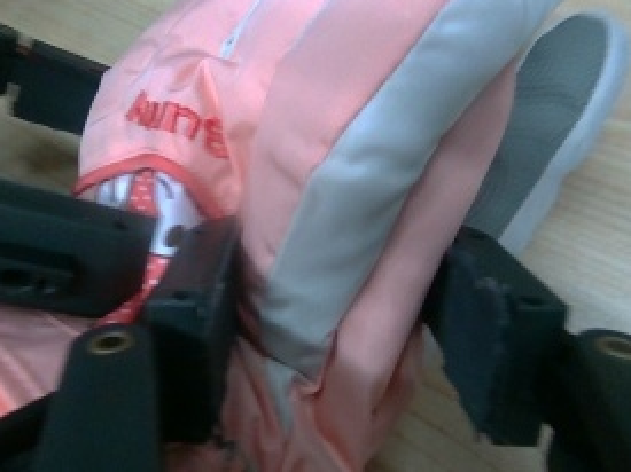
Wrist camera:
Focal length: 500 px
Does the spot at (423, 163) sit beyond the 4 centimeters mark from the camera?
Yes.

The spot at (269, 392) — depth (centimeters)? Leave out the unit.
8.5

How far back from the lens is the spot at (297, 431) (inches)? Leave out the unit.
3.3

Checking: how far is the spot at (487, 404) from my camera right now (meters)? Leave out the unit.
0.075

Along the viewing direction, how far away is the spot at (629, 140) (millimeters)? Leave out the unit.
150

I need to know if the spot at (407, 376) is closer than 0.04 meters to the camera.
No.

